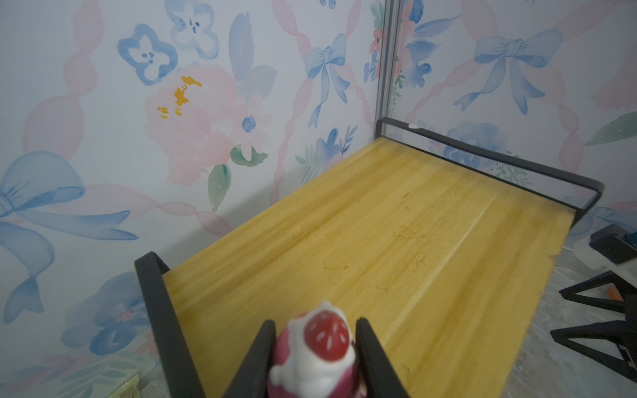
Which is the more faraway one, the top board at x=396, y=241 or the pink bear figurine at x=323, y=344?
The top board.
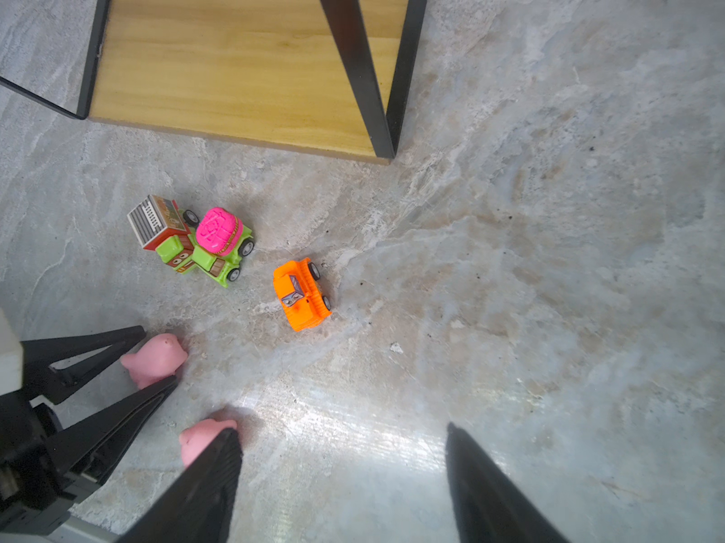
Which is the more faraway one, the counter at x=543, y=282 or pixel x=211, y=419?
Pixel x=211, y=419.
